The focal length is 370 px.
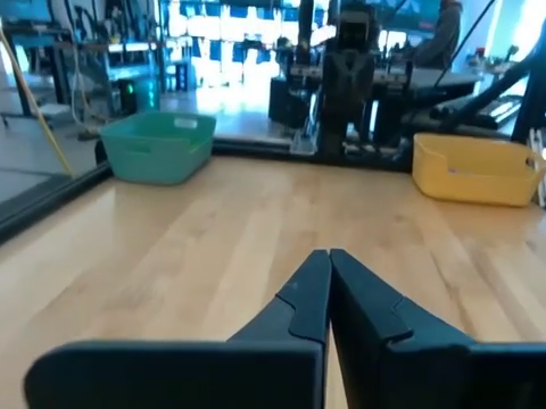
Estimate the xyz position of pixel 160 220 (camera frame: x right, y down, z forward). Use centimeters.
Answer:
(-14.5, 2.2, 48.8)

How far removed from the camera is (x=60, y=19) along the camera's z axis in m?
4.04

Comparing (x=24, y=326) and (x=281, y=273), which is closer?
(x=24, y=326)

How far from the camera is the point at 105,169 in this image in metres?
0.60

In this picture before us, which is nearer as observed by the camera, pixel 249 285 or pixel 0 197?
pixel 249 285

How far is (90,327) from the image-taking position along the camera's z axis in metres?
0.31

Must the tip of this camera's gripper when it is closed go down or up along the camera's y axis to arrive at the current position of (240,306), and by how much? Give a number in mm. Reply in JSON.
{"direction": "down", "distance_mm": 74}

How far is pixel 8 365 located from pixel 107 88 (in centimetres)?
482.9

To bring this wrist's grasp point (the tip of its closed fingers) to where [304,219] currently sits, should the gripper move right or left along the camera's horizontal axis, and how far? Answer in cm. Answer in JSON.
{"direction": "right", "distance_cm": 2.7}

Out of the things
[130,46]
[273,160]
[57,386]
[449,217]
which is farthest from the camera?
[130,46]

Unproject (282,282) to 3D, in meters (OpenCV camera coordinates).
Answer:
(0.010, 0.080, 0.376)

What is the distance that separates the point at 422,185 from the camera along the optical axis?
60.6cm

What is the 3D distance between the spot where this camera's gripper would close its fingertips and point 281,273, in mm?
288

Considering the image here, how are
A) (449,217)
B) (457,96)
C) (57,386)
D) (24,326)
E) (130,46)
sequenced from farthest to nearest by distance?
1. (130,46)
2. (457,96)
3. (449,217)
4. (24,326)
5. (57,386)

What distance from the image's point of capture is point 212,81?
4.76 meters

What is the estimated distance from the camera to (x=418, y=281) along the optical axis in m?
0.38

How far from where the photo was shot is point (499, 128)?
797mm

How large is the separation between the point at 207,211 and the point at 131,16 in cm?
451.5

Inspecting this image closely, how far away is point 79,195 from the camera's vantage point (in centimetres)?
54.5

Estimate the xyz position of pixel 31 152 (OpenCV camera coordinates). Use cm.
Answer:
(-215.5, -46.1, 339.6)

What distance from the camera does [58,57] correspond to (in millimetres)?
4289

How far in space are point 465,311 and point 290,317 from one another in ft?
1.11

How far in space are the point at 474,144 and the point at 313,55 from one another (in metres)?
0.35

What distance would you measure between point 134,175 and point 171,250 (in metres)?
0.22

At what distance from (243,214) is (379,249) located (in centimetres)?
18.9

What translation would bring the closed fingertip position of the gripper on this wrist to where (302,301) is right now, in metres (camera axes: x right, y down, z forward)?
(-0.011, -0.001, -0.036)

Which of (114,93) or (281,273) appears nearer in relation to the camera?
(281,273)
